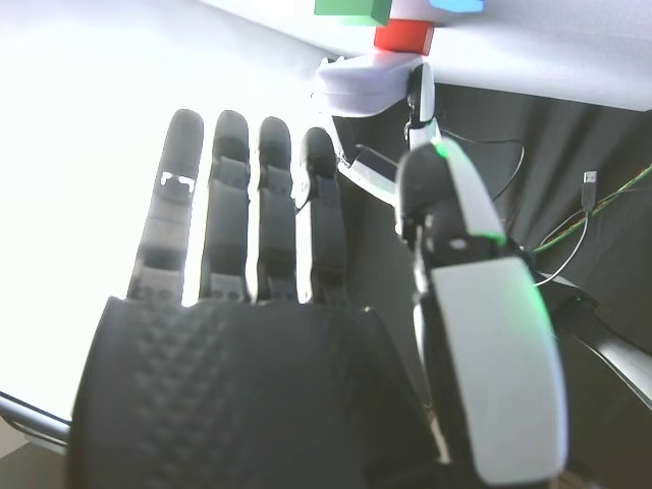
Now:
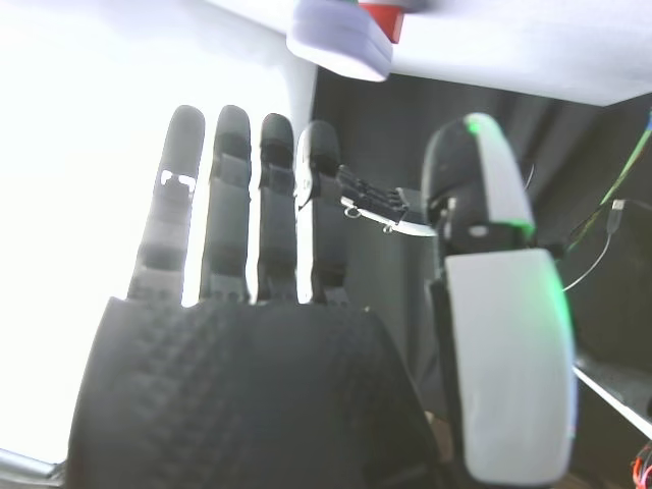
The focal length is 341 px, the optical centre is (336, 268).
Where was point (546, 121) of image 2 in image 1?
[582, 126]
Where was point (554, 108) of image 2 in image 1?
[592, 112]
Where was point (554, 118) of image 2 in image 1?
[593, 122]
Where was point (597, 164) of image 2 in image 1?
[636, 169]
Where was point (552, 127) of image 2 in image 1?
[588, 132]
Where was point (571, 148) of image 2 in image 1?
[608, 153]
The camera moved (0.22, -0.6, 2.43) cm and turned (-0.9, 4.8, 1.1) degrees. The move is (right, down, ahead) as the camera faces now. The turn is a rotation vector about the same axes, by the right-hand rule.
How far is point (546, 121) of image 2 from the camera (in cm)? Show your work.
Same point in image 1: (582, 126)
Lens distortion: too large to triangulate
Depth ≈ 85.9 cm
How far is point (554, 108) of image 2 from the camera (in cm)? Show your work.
Same point in image 1: (592, 112)
Lens distortion: too large to triangulate
Depth ≈ 84.5 cm
